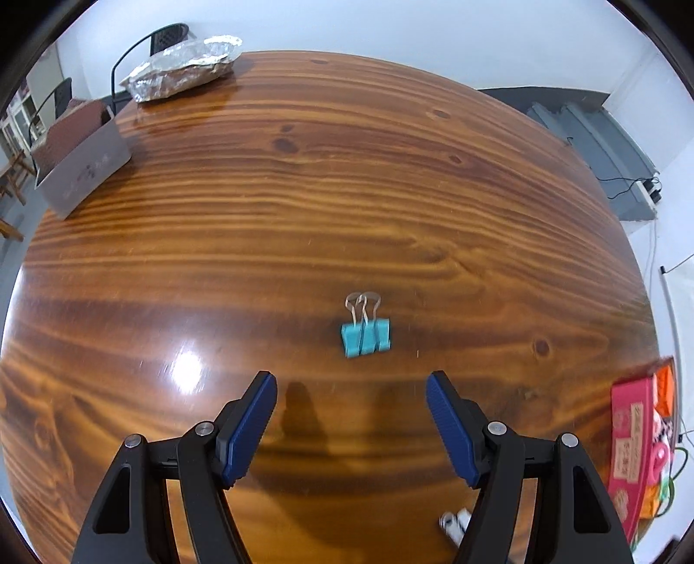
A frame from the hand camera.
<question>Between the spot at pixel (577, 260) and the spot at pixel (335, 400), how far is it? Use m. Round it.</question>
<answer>0.31 m</answer>
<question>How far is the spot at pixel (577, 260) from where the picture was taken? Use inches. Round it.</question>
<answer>9 in</answer>
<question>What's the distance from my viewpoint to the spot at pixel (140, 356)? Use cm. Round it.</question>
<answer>13 cm</answer>
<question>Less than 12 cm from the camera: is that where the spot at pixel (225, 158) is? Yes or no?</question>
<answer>no</answer>
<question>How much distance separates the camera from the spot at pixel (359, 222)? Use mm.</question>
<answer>183 mm</answer>
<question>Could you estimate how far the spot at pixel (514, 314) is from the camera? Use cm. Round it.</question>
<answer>18 cm</answer>
